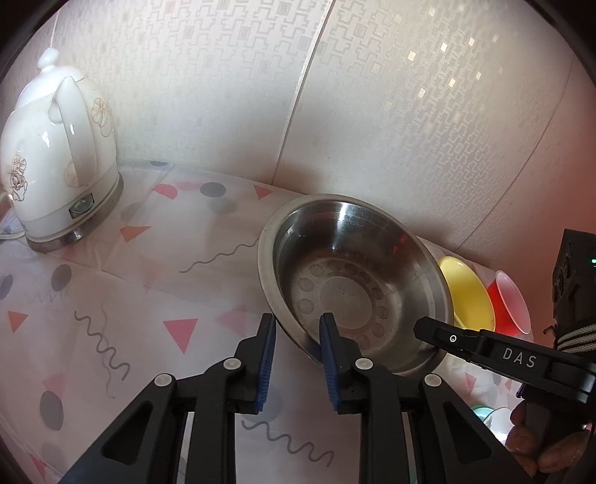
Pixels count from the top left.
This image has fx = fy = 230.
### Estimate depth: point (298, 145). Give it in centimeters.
Approx. 25.1 centimeters

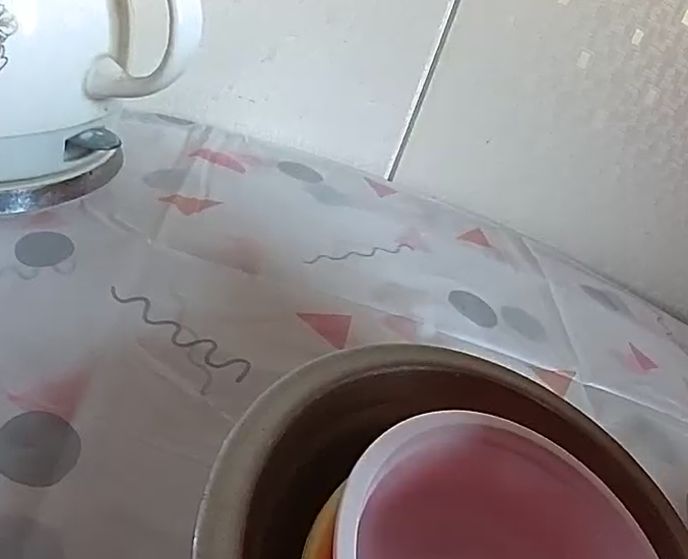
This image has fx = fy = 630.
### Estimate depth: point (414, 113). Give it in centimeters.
Approx. 45.1 centimeters

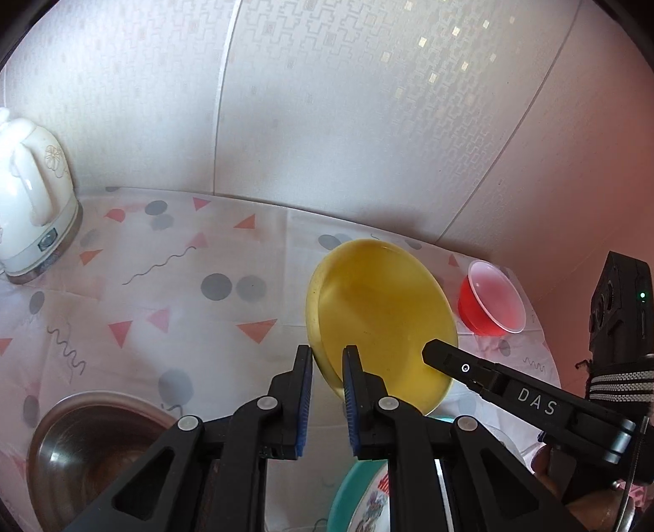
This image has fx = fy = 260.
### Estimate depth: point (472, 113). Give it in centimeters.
Approx. 26.3 centimeters

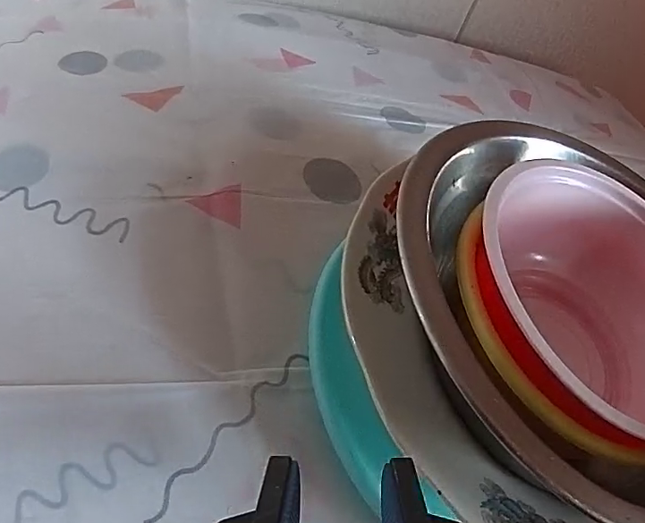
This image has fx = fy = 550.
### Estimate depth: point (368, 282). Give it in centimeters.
Approx. 17.3 centimeters

